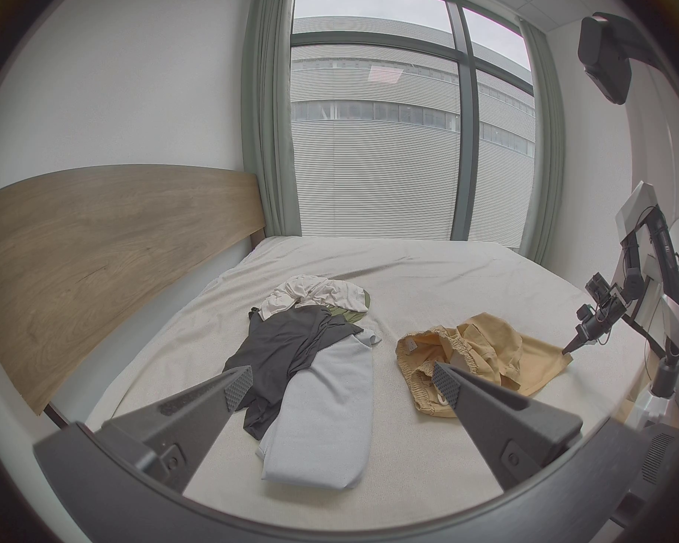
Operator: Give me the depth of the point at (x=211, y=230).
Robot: ~74.2 cm
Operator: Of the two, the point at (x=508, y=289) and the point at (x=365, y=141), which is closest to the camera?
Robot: The point at (x=508, y=289)
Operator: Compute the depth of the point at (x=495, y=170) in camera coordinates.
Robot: ~122.1 cm
